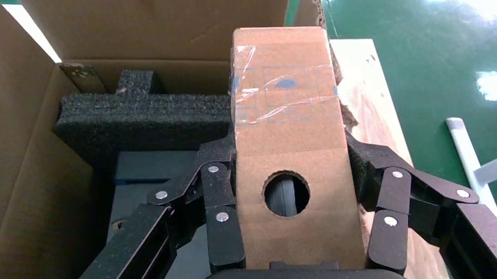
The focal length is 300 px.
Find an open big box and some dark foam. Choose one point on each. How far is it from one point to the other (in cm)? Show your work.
Open big box: at (14, 152), depth ~ 29.5 cm
Dark foam: at (145, 120), depth ~ 35.7 cm
Offset in the image plane ~ 11.0 cm
Depth offset = 35.7 - 29.5 = 6.2 cm
Distance = sqrt(offset in the image plane**2 + depth offset**2) = sqrt(11.0**2 + 6.2**2) = 12.6 cm
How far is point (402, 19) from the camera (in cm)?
179.3
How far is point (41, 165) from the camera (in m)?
0.334
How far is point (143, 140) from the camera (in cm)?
39.0
